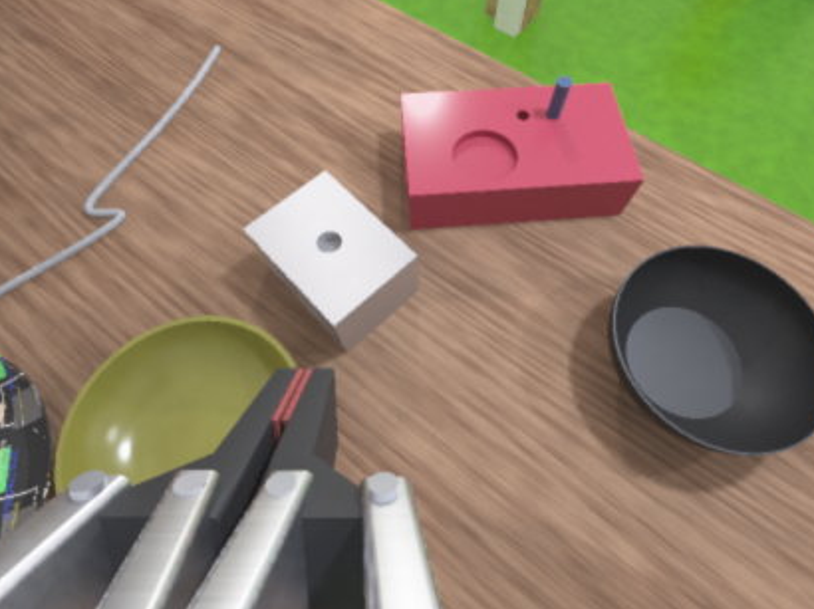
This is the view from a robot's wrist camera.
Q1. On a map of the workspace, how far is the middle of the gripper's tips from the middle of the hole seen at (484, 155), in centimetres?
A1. 18

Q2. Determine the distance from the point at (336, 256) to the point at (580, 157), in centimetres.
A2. 16

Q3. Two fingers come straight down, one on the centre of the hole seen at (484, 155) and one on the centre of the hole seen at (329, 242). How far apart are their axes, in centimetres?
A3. 11

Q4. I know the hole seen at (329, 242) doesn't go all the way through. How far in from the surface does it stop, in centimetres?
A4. 1

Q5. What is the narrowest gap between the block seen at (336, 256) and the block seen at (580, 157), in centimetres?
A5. 3

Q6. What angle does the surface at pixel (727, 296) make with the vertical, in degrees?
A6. 36

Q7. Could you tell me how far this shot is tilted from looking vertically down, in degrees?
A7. 22

